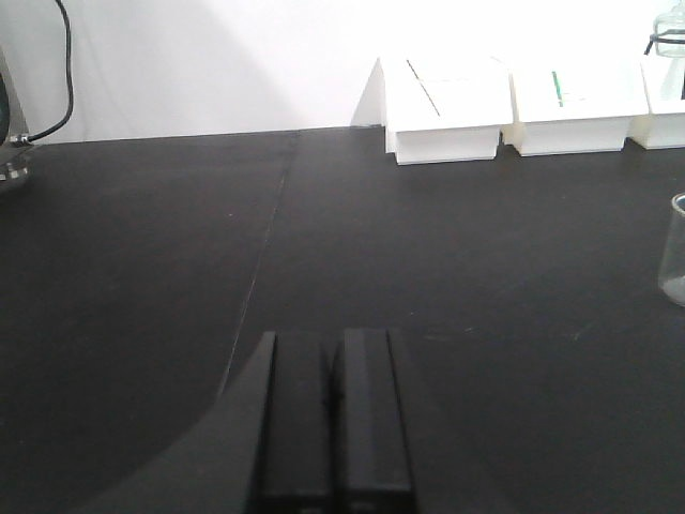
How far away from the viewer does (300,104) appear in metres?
0.884

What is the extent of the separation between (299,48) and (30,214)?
46.1 cm

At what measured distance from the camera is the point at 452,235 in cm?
52.1

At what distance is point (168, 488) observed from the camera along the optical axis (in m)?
0.067

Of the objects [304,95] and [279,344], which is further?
[304,95]

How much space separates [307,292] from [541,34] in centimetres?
64.9

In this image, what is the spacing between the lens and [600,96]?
0.658m

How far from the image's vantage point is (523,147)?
0.688 metres

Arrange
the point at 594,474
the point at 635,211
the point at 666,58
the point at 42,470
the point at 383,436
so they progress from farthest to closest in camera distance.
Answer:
the point at 666,58 → the point at 635,211 → the point at 42,470 → the point at 594,474 → the point at 383,436

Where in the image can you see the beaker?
(674, 247)

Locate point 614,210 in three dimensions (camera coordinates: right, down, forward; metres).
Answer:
(0.291, -0.023, 0.543)

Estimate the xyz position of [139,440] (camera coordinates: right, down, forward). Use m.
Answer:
(-0.114, 0.124, 0.318)

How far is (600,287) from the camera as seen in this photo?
0.424 meters

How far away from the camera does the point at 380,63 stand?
792 millimetres

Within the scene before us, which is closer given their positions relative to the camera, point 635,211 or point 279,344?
point 279,344

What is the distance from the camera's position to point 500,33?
2.781 feet

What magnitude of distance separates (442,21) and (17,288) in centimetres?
69.7
